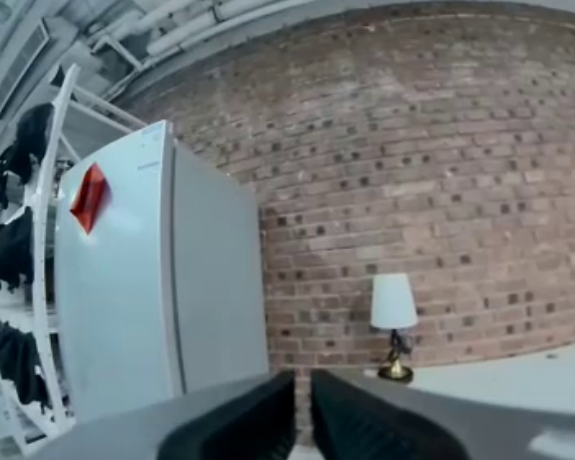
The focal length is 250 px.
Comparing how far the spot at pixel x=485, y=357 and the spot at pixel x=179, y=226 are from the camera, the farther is the spot at pixel x=485, y=357.
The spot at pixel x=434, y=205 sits 34.1 inches from the camera.
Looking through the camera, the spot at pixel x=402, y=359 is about 32.2 inches away.
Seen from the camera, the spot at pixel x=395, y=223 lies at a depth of 35.7 inches.
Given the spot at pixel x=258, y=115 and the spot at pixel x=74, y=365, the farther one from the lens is the spot at pixel x=258, y=115.
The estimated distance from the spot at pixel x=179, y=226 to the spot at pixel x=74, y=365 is 22.4 inches.
